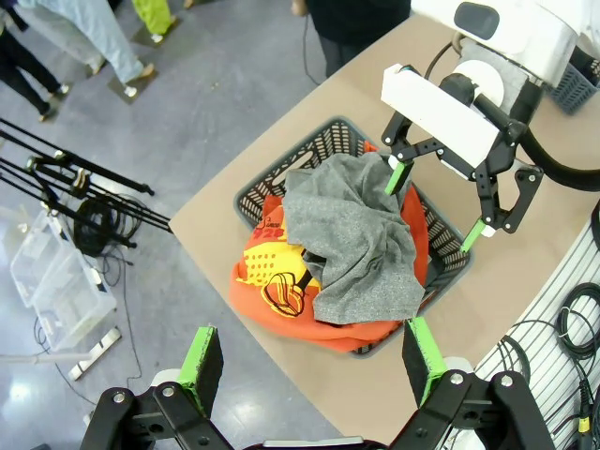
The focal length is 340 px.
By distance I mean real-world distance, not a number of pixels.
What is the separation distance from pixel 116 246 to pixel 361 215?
171.0 centimetres

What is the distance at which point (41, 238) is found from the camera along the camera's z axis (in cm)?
173.5

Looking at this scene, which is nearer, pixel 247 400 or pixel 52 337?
pixel 247 400

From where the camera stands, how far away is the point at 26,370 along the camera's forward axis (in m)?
1.647

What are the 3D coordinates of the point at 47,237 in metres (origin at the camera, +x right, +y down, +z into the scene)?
(-1.591, 0.076, 1.739)

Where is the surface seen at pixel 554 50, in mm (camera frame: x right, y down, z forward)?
(167, -115, 154)

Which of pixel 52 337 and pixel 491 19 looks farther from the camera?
pixel 52 337

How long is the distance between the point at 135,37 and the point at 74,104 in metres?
0.684

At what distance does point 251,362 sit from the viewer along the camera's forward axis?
1426mm

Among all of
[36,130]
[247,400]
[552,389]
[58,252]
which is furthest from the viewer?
[36,130]

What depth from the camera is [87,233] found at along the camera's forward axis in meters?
1.682

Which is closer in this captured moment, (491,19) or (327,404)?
(491,19)

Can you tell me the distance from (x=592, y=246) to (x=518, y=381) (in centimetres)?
85.9

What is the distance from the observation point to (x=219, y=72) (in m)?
1.825

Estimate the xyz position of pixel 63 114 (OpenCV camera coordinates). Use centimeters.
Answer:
(-178.2, -83.8, 204.3)

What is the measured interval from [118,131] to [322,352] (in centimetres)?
193.5

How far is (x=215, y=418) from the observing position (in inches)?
54.99

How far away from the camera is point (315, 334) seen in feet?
1.229

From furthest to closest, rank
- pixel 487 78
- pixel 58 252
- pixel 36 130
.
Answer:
1. pixel 36 130
2. pixel 58 252
3. pixel 487 78

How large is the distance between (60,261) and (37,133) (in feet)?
4.121

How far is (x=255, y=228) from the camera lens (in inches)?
18.94

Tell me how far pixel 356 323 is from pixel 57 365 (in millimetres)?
2121

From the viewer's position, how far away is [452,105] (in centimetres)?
16.5
